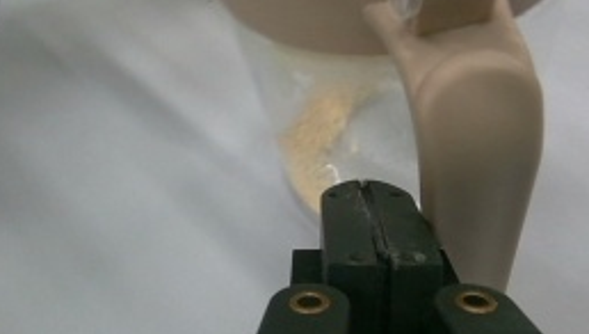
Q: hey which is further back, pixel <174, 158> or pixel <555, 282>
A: pixel <174, 158>
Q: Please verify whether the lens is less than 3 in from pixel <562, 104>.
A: nope
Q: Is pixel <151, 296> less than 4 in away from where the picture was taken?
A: nope
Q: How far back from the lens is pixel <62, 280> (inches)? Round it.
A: 7 in
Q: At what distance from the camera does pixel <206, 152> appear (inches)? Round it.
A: 7 in
